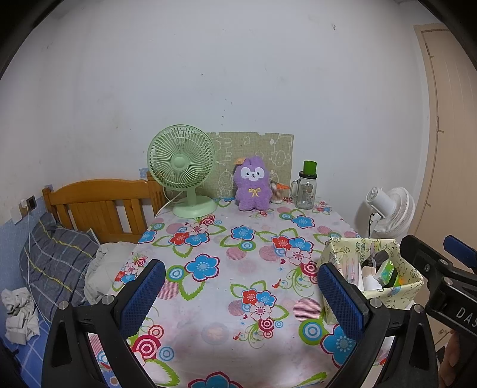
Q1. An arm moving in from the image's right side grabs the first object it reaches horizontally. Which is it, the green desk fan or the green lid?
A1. the green lid

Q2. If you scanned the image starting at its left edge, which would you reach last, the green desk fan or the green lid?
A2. the green lid

